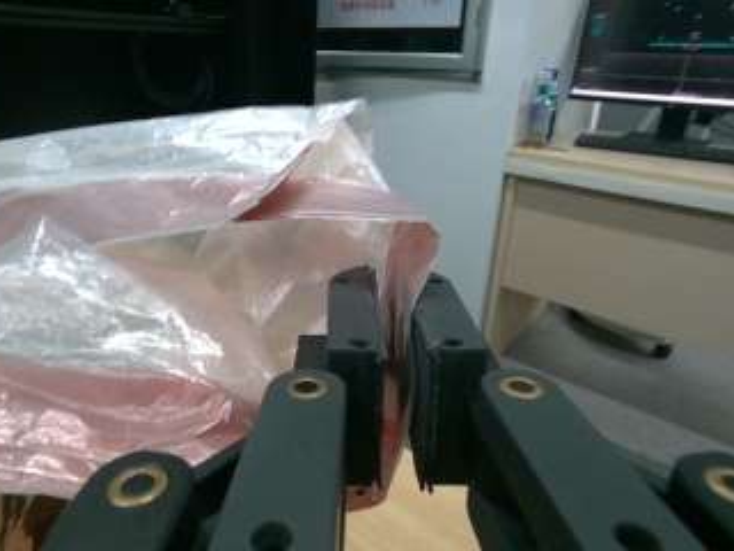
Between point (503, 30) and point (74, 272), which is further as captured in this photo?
point (503, 30)

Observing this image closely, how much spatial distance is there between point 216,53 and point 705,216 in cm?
135.2

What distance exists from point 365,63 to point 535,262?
0.791 metres

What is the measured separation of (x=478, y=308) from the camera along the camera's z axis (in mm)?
1613

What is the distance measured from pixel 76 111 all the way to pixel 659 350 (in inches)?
77.27

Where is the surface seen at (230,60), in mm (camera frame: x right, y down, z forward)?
(-401, -629, 1439)

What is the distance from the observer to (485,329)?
1.630m

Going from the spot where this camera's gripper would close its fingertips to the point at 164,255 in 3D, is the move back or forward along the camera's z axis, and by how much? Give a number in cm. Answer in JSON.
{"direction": "forward", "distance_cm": 4.1}

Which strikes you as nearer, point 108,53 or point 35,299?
point 35,299

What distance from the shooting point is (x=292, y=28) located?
1.353 metres

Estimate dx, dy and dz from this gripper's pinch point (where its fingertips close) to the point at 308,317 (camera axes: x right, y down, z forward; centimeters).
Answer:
(-2.1, 0.6, 3.8)

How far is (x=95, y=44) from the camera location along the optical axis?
3.974ft

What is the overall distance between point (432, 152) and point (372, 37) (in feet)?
1.275

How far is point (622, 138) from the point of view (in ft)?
5.003

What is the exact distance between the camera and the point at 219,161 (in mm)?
156

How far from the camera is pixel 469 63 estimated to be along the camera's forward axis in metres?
1.360

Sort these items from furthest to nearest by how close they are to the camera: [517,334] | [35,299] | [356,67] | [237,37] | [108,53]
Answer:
[517,334] > [356,67] > [237,37] > [108,53] > [35,299]

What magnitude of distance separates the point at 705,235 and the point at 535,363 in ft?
2.340

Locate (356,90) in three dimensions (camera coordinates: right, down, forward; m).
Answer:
(-0.035, -0.598, 1.614)

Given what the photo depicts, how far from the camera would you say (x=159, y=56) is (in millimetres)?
1355

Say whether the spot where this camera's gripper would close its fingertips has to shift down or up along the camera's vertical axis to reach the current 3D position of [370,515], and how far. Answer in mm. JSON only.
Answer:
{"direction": "down", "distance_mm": 211}

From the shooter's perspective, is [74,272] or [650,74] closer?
[74,272]

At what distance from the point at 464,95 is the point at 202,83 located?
76.9cm

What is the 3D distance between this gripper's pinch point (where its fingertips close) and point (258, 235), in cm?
5.4

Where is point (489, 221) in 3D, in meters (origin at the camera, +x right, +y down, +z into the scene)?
(0.359, -0.159, 1.488)

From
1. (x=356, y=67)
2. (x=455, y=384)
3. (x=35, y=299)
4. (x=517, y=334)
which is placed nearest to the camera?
(x=455, y=384)

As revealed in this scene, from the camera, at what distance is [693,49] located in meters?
1.406
